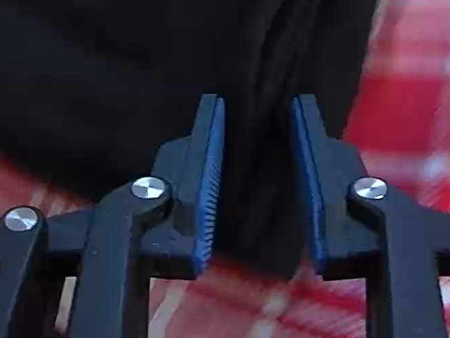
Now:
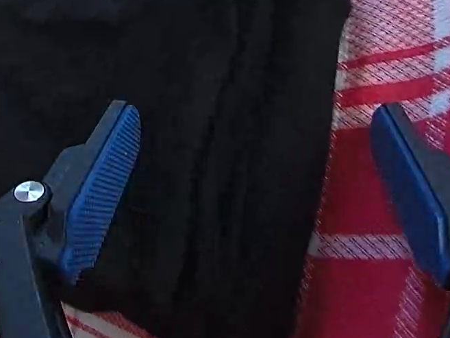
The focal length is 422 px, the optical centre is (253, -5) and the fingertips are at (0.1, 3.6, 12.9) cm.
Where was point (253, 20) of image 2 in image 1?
out of view
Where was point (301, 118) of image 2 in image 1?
[337, 59]
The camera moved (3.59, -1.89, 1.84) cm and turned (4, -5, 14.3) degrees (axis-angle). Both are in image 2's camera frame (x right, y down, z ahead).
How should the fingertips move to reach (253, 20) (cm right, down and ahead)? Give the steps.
Match in image 1: out of view, so can't triangulate
Depth ≈ 13.4 cm
Right of the camera = (x − centre x) × depth / focal length = (253 − 253) × 13.4 / 422 = 0.0 cm
Down from the camera = (y − centre y) × depth / focal length = (20 − (-5)) × 13.4 / 422 = 0.8 cm
From the fingertips = (right, down, depth) − fingertips = (0.0, 0.8, 13.4) − (0.1, 3.6, 12.9) = (-0.1, -2.8, 0.5) cm
Between the fingers? no
